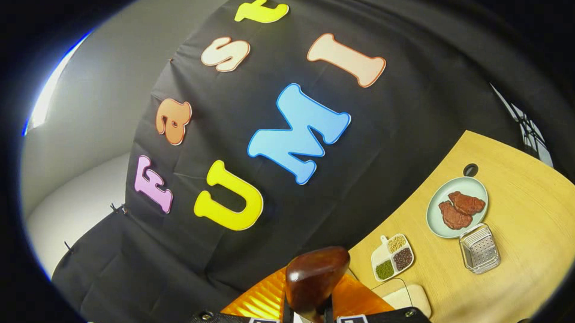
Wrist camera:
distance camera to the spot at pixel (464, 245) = 26.1 cm.
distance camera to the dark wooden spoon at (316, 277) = 6.8 cm.
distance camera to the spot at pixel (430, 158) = 64.6 cm.
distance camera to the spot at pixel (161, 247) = 88.6 cm.
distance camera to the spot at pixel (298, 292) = 7.1 cm.
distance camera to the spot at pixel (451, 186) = 43.1 cm.
